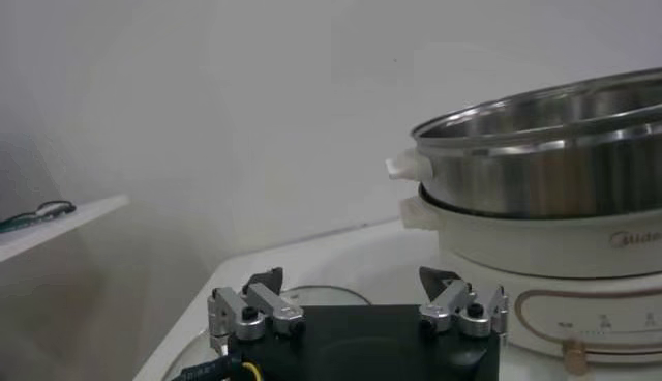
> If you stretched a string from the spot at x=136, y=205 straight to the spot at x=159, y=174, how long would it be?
about 9.3 centimetres
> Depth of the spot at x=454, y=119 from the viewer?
about 46.6 centimetres
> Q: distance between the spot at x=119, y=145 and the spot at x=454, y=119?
about 66.3 centimetres
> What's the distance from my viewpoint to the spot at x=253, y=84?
about 67.8 centimetres
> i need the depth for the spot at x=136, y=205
about 74.3 centimetres
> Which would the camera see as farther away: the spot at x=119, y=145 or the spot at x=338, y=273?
the spot at x=119, y=145
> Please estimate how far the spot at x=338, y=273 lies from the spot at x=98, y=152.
about 56.9 centimetres
